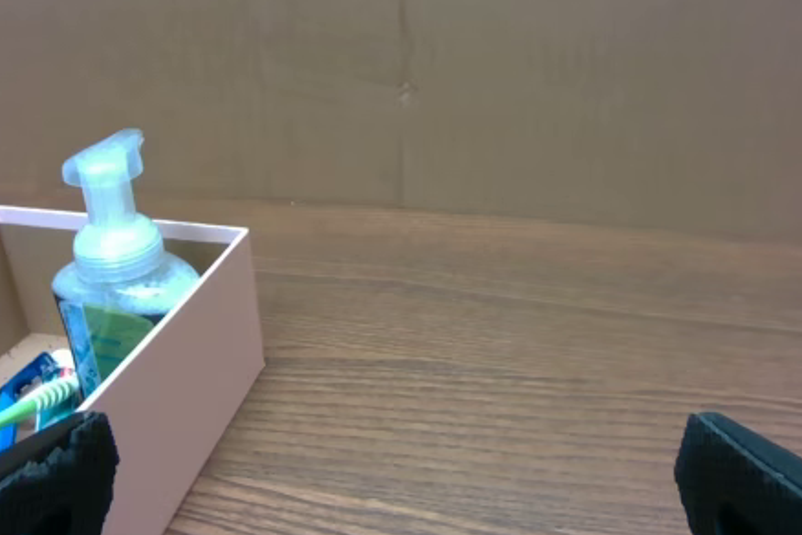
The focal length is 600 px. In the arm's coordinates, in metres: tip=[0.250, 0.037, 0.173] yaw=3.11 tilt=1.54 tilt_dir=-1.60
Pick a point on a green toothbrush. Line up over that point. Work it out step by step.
Green toothbrush: pixel (61, 387)
Going straight down, the gripper lands: below the image
Offset right in the image ≈ -0.181 m
Offset up in the image ≈ 0.183 m
Image right, in the arm's axes = (cos(yaw), sin(yaw)) = (cos(3.11), sin(3.11)) = (-1.000, 0.032)
Image up, in the arm's axes = (-sin(yaw), cos(yaw)) = (-0.032, -1.000)
Move = offset right · image right + offset up · image up = -0.181 · (-1.000, 0.032) + 0.183 · (-0.032, -1.000) = (0.175, -0.189) m
New position = tip + move = (0.250, 0.037) + (0.175, -0.189) = (0.425, -0.152) m
Distance to move = √(0.175² + (-0.189)²) = 0.258 m
Lined up before the move (within 0.02 m)? 0.258 ≥ 0.02, so no
